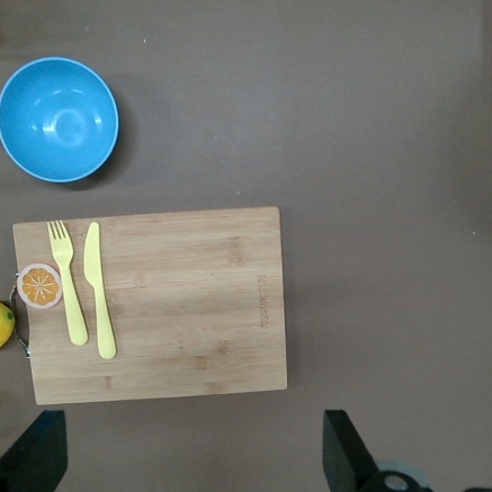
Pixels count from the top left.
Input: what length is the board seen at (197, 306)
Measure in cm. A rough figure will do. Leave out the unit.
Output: 34
